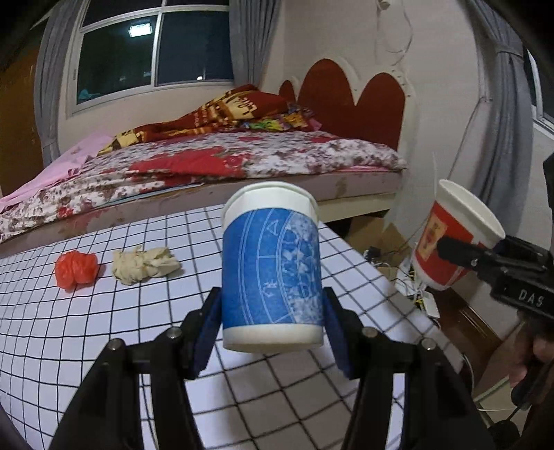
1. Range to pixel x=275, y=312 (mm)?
86 millimetres.
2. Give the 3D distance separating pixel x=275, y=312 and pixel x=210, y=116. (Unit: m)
1.490 metres.
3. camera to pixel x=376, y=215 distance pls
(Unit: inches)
38.9 inches.
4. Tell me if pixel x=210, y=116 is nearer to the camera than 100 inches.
Yes.
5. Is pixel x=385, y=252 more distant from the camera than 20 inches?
Yes.
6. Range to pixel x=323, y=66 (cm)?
107.7 centimetres.
